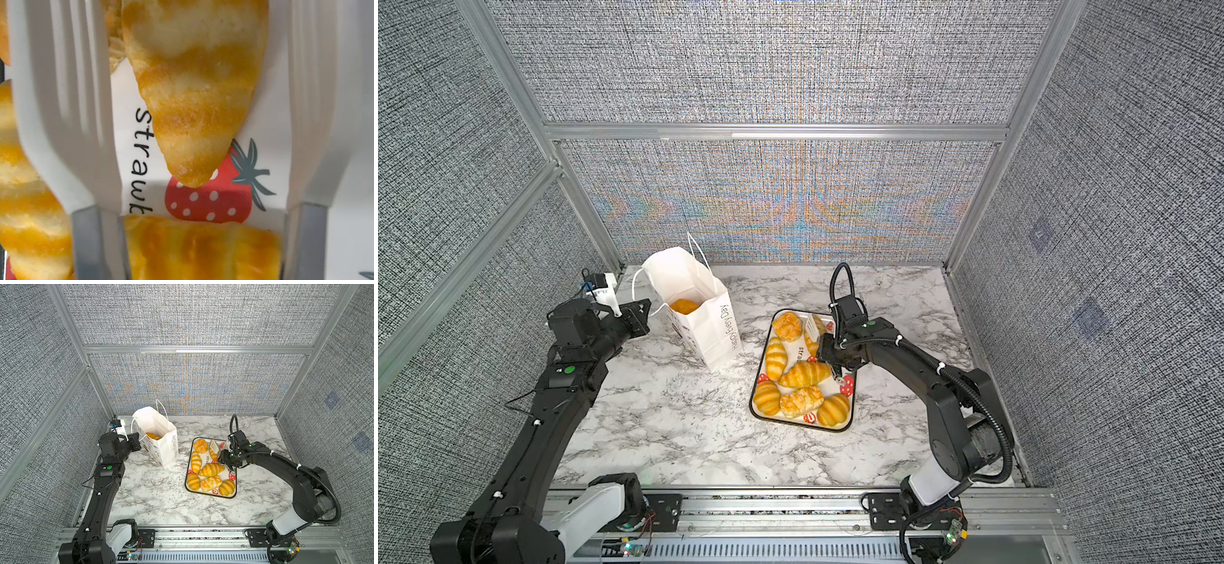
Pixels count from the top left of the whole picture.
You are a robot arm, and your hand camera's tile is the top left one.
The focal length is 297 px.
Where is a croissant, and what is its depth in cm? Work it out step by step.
Location: (196, 48)
Endpoints: (126, 56), (263, 56)
Size in pixels = 263 - 126 = 137 px
Actual size ≈ 6.2 cm
Depth = focal length * actual size / size in pixels = 297 * 6.2 / 137 = 13.4 cm
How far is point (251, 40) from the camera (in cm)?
12.7
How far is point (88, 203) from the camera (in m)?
0.064
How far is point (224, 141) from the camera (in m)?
0.145
